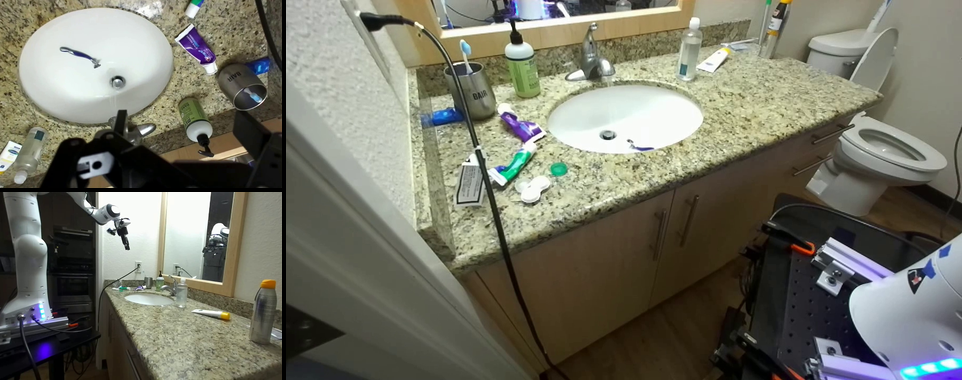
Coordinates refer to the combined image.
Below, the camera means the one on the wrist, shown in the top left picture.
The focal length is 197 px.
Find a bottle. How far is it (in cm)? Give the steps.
Location: (193, 112)
Edges: (185, 131), (210, 123)
Size in the image = √((210 − 185)² + (131 − 123)²) = 26 px
Physical size ≈ 6.6 cm
Depth = focal length × physical size / size in the image = 197 × 6.6 / 26 = 50.0 cm
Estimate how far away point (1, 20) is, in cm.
41.4
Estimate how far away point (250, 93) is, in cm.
46.8
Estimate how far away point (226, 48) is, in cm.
50.5
